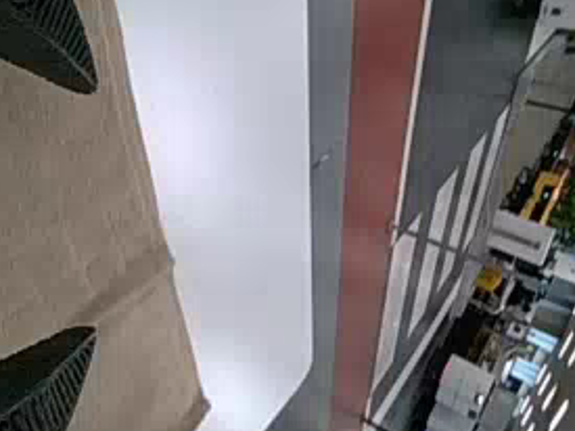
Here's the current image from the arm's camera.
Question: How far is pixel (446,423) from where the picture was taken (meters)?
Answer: I'd say 8.04 m.

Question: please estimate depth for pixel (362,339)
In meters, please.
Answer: Roughly 4.20 m.

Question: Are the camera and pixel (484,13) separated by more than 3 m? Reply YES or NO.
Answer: YES

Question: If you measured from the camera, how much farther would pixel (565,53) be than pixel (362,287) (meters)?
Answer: About 4.17 m.

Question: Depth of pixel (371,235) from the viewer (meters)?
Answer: Roughly 3.34 m from the viewpoint.

